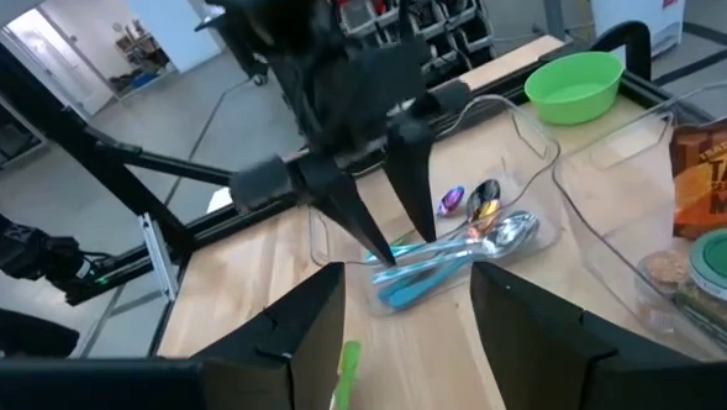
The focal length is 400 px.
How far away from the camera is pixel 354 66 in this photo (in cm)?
21.6

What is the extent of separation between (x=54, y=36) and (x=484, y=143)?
558.1 centimetres

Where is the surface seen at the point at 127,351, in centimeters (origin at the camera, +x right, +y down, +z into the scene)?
(-116.3, 72.2, 196.3)

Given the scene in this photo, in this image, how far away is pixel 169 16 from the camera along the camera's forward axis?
4683 mm

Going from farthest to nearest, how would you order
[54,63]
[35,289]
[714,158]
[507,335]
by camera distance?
[54,63] > [35,289] > [714,158] > [507,335]

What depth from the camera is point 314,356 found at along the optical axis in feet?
0.233

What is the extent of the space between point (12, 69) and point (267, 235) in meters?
0.395

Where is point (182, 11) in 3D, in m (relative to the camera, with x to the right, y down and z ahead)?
(-2.120, -2.258, 4.687)

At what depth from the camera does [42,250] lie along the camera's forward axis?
2.274 feet

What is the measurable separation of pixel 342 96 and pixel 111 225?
10.878 feet

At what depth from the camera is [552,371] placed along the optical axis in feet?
0.220

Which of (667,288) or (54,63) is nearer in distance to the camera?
(667,288)

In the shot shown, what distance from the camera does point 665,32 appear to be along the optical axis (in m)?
1.827

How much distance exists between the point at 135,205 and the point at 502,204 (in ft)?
1.855

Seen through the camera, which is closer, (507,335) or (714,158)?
(507,335)

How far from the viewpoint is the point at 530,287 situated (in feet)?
0.285

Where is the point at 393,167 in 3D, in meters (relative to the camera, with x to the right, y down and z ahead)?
(0.022, -0.028, 0.298)

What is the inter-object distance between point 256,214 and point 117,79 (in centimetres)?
524.7

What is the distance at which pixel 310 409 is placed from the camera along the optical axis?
0.232ft

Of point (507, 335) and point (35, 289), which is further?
point (35, 289)

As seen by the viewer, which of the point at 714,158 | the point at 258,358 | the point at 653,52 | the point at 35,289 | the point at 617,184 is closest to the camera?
the point at 258,358

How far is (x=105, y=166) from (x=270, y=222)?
10.29 inches

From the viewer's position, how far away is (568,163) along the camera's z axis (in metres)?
0.479
